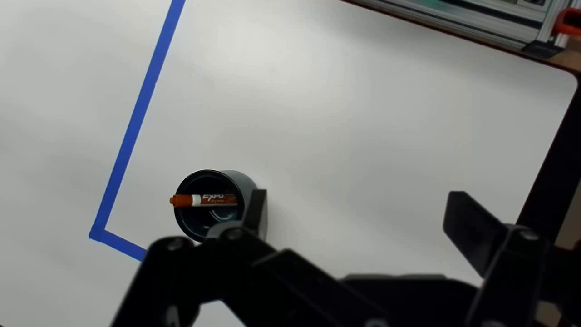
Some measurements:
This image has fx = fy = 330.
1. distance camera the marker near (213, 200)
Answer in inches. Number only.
18.9
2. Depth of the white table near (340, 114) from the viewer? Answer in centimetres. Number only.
51.4
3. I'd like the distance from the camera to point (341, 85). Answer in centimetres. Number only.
51.3
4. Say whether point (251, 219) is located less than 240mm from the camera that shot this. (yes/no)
Yes.
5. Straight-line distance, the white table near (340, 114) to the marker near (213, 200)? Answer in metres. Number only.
0.231
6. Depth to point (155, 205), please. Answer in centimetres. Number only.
57.8
